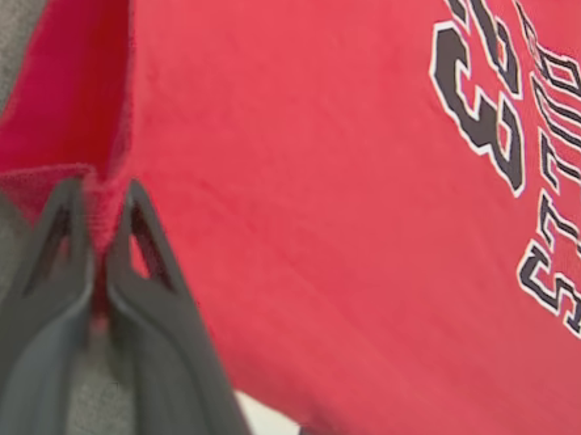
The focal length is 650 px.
The spot at 513,214 vs the spot at 234,108, which is nearer the lens?
=> spot at 234,108
checking depth order, the spot at 342,214 or the spot at 13,208 nearer the camera?
=> spot at 13,208
Is the spot at 294,106 nearer the camera than the spot at 437,232 is?
=> yes
